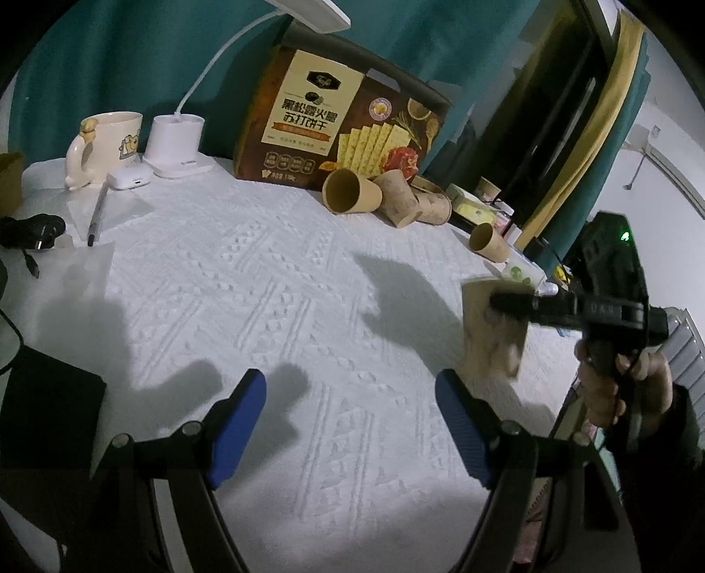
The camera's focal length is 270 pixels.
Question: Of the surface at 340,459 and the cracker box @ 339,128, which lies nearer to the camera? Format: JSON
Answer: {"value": "surface at 340,459"}

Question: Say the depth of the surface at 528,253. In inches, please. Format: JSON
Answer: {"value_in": 26.6}

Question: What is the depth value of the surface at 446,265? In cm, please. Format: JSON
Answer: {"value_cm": 42.8}

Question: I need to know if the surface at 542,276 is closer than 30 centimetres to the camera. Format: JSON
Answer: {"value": false}

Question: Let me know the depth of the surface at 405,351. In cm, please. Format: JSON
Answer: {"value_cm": 24.1}

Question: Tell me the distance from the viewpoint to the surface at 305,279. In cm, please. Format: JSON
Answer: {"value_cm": 25.3}

